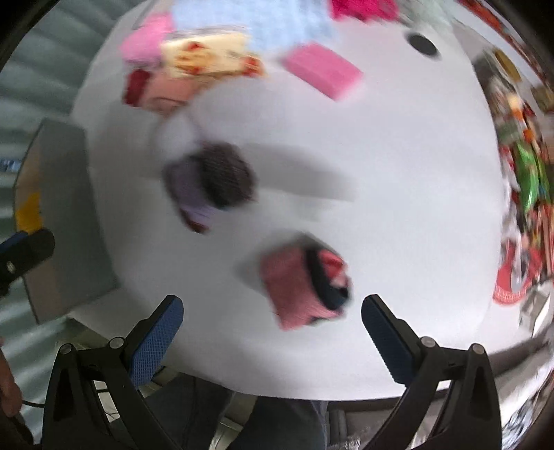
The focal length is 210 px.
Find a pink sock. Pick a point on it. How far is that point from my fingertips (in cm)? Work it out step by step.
Where the fingertips would meet: pixel (272, 294), depth ≈ 12.9 cm
Pink sock: pixel (305, 287), depth ≈ 15.5 cm
Ahead = object depth - fingertip depth = 15.5 - 12.9 = 2.6 cm
Right of the fingertips ≈ 2.4 cm
Down from the fingertips ≈ 0.2 cm
Straight-line distance = sqrt(ahead^2 + right^2 + down^2) = sqrt(2.6^2 + 2.4^2 + 0.2^2) = 3.5 cm
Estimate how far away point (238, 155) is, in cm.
18.1
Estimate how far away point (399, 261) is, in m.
0.17
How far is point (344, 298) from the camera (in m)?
0.15
